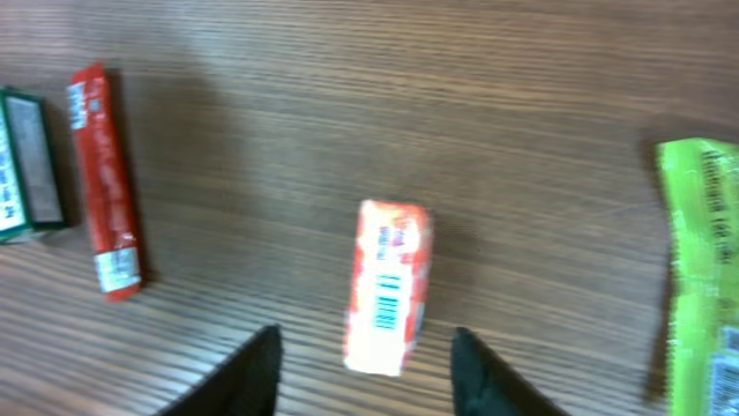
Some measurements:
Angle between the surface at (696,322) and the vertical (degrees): 53 degrees
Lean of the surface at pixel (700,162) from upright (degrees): 45 degrees
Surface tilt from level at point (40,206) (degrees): 85 degrees
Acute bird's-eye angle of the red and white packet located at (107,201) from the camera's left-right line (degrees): 79 degrees
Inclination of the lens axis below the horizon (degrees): 79 degrees
